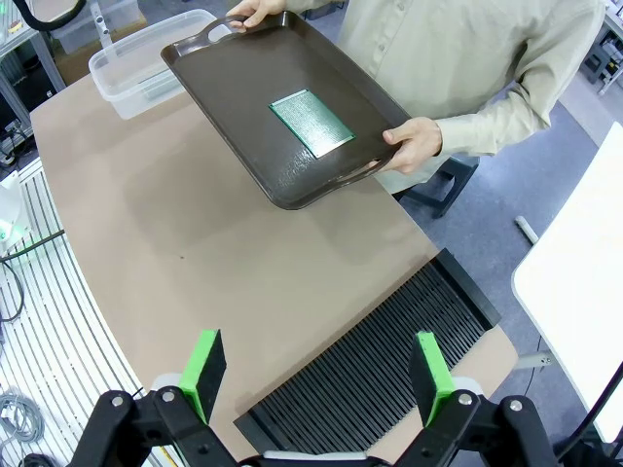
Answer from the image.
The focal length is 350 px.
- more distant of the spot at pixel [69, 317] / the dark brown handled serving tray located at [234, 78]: spot at pixel [69, 317]
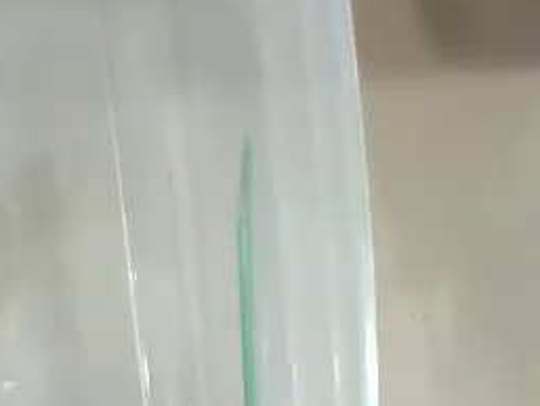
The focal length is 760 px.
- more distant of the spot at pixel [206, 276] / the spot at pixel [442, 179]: spot at pixel [442, 179]
